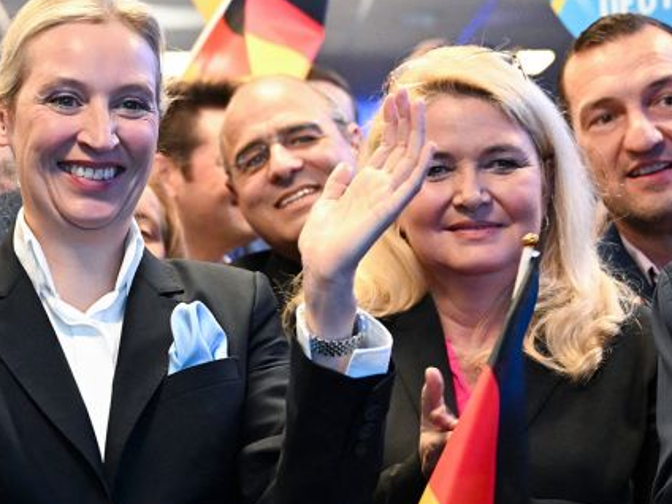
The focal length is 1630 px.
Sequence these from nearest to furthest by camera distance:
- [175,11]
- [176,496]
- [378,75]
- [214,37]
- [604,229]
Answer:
1. [176,496]
2. [604,229]
3. [214,37]
4. [175,11]
5. [378,75]

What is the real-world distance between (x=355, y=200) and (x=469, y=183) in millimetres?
429

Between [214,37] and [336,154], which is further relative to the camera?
[214,37]

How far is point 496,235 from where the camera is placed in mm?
2393

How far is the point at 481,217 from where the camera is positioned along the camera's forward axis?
2395 mm

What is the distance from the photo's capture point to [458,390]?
234 cm

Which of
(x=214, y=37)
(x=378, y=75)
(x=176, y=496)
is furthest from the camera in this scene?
(x=378, y=75)

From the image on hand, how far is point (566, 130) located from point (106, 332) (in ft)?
2.71

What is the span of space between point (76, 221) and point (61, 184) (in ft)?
0.18

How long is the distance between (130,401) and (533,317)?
66cm

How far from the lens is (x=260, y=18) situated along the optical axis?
188 inches

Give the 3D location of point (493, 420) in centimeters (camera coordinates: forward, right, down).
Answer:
(199, 19, 20)

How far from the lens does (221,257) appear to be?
13.3ft

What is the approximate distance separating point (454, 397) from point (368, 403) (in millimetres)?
440

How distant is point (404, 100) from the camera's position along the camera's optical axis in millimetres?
2103

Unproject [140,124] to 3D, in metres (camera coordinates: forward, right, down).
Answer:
(2.16, -0.26, -0.17)

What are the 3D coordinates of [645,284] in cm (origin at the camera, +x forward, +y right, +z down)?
(329, 60, 6)

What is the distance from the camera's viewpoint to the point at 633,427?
2.27 m

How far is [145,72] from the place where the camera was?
219 cm

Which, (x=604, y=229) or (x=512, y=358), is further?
(x=604, y=229)

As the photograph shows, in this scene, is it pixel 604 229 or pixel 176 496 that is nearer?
pixel 176 496

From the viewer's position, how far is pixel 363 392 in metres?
1.89

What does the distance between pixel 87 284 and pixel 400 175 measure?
44 cm
